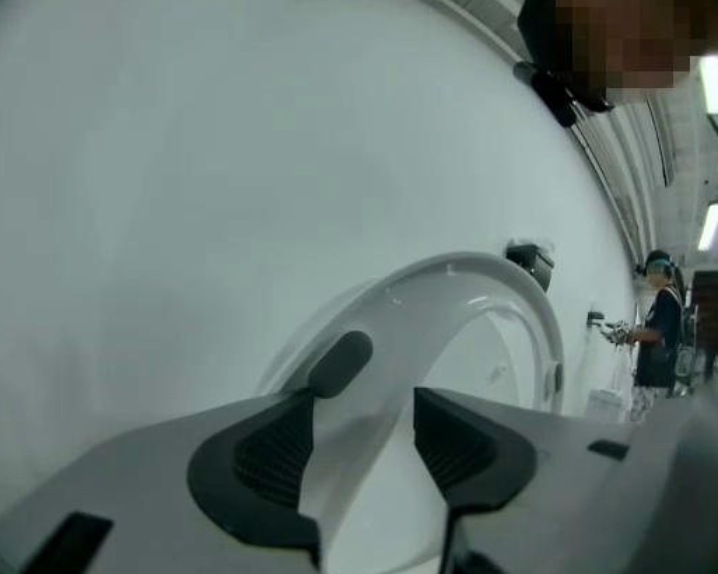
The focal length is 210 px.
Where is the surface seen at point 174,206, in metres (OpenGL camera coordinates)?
(-0.380, 0.165, -0.339)

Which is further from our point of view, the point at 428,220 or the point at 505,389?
the point at 428,220

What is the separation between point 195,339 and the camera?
35.8 cm

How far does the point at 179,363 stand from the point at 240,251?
0.873 ft

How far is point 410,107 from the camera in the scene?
51.0 centimetres

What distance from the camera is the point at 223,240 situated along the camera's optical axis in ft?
1.237

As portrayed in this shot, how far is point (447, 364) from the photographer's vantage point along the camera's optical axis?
9.05 inches

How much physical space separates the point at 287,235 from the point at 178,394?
0.415 m

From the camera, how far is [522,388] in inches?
27.26

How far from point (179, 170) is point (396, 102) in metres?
0.591

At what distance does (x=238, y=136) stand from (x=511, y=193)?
907 millimetres

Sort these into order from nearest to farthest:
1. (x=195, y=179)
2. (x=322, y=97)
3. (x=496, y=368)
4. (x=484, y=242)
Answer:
(x=496, y=368) < (x=195, y=179) < (x=322, y=97) < (x=484, y=242)

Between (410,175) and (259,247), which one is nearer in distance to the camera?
(259,247)

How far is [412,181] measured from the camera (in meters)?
0.520

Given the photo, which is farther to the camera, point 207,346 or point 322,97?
point 322,97

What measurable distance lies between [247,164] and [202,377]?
0.458 m

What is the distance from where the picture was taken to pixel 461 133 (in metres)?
0.576

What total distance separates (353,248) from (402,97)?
0.505 m

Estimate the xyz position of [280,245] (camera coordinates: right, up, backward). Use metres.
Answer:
(-0.161, 0.085, -0.416)

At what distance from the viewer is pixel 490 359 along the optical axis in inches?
9.59

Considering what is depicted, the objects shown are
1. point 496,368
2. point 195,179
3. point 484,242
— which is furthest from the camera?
point 484,242

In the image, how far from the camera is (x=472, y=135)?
59.3cm

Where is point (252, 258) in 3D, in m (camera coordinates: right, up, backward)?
(-0.214, 0.058, -0.398)
